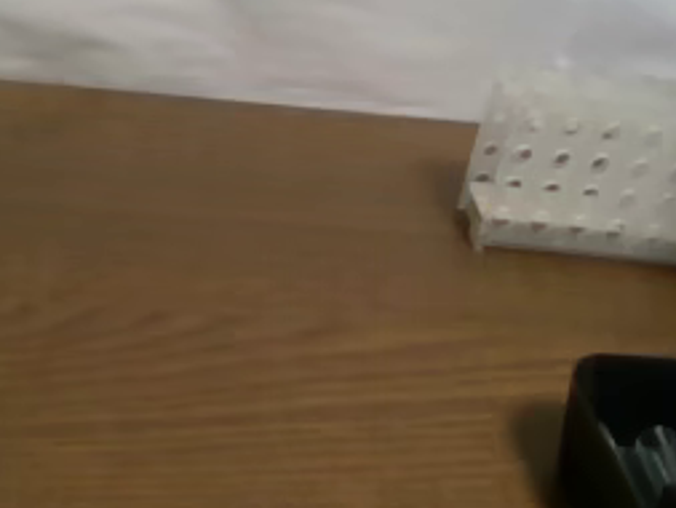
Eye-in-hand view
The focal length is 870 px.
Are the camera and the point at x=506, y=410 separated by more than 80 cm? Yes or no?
no

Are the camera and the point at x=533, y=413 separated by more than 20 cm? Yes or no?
yes

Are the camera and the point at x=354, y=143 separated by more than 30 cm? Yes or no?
yes

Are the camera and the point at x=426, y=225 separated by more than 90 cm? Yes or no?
no

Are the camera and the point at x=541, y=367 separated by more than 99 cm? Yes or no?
no

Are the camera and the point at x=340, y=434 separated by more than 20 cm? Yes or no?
yes

